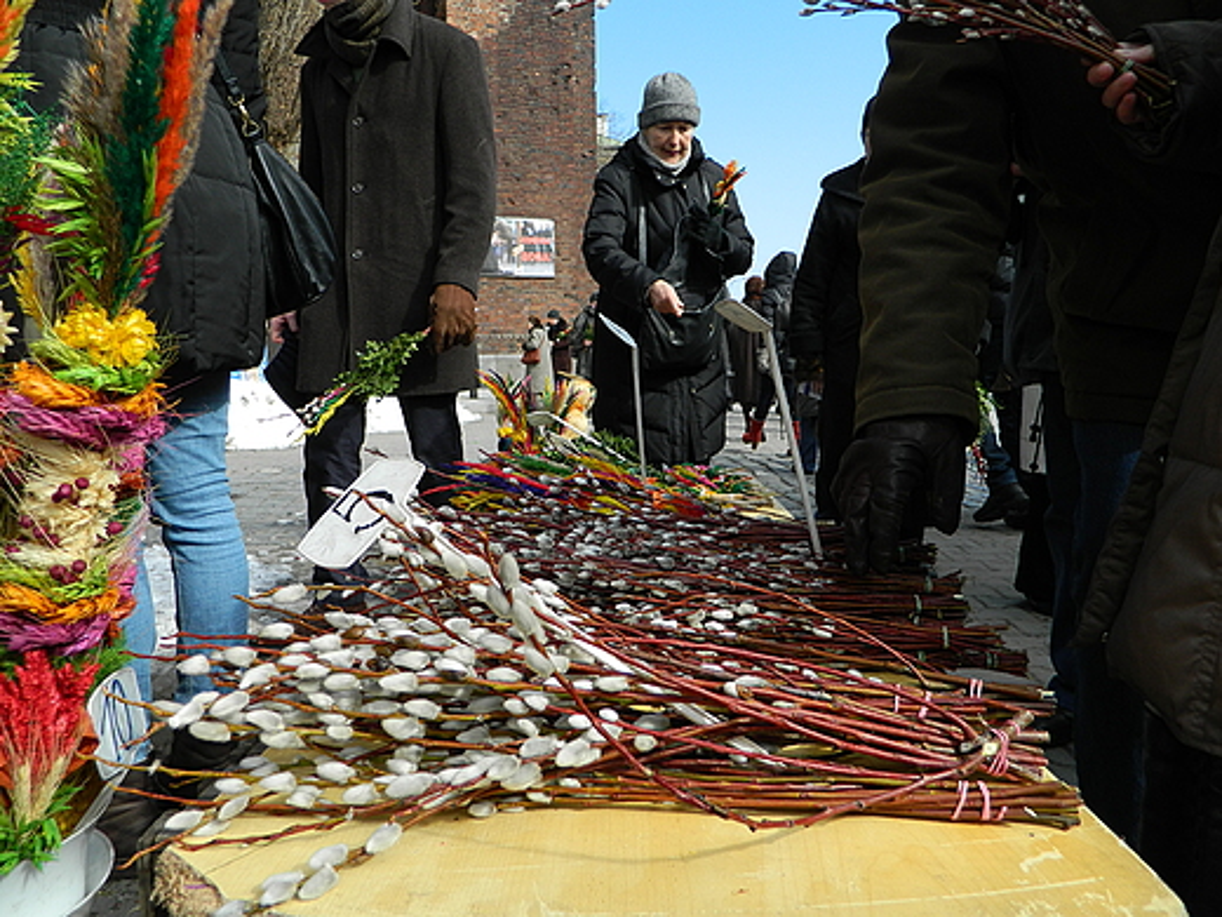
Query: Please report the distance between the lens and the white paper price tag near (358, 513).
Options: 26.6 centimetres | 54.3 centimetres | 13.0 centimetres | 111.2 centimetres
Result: 111.2 centimetres
